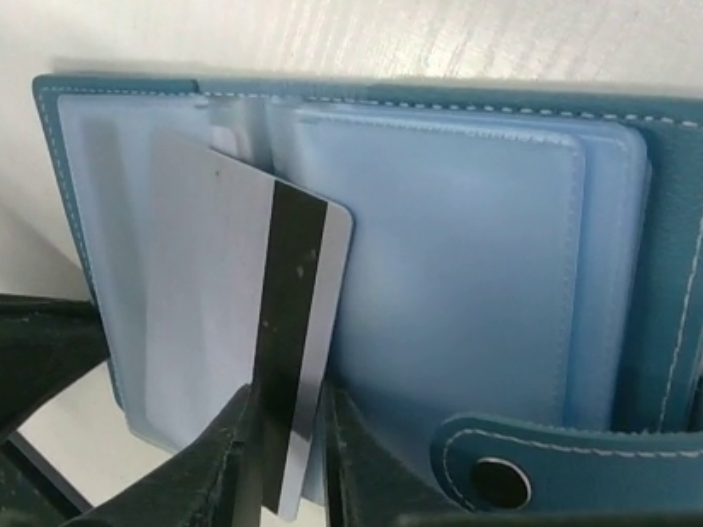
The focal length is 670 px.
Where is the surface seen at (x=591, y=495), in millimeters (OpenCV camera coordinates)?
(36, 35, 100)

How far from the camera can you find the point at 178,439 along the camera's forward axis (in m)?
0.18

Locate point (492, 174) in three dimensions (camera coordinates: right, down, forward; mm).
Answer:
(22, -14, 108)

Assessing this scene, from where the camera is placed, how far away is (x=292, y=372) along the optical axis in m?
0.15

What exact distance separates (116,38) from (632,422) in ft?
0.45

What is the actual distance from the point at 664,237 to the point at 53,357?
154mm

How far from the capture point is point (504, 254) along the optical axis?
0.366ft

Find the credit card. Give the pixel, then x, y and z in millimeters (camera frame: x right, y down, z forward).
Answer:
(217, 285), at (-31, 5, 153)

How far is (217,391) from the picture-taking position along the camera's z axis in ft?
0.54

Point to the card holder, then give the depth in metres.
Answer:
(451, 275), 0.119 metres

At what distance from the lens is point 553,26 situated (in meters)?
0.10

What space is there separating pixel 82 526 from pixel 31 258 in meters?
0.17

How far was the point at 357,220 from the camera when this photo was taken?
0.13 metres

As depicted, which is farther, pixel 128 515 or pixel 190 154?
pixel 190 154

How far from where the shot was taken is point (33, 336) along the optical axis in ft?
0.57

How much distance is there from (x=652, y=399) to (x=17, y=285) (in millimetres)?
206

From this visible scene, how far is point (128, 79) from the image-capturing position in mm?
158

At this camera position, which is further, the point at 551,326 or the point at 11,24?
the point at 11,24

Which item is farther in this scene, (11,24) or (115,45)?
(11,24)
